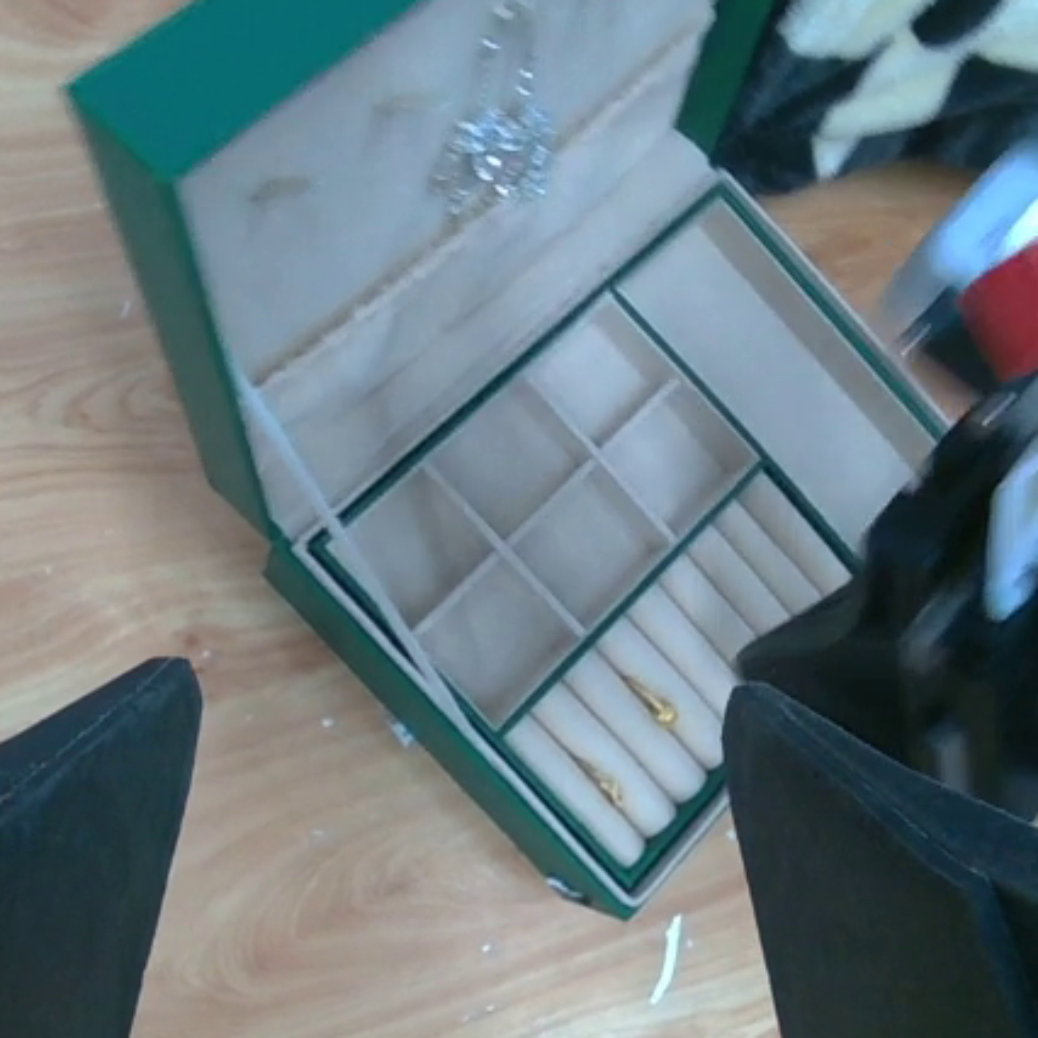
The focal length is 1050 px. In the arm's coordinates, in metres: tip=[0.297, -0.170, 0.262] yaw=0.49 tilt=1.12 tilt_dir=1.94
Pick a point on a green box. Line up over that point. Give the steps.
Green box: pixel (156, 266)
Where the gripper would land: (302, 767)
Error right in the image ≈ -0.053 m
Error up in the image ≈ 0.095 m
Image right, in the arm's axes = (cos(yaw), sin(yaw)) = (cos(0.49), sin(0.49)) = (0.882, 0.471)
Image up, in the arm's axes = (-sin(yaw), cos(yaw)) = (-0.471, 0.882)
Move = error right × image right + error up × image up = -0.053 × (0.882, 0.471) + 0.095 × (-0.471, 0.882) = (-0.091, 0.059) m
Target = tip + move = (0.297, -0.170) + (-0.091, 0.059) = (0.206, -0.111) m
Distance to move = √((-0.091)² + 0.059²) = 0.108 m
Lined up before the move (within 0.02 m)? 0.108 ≥ 0.02, so no
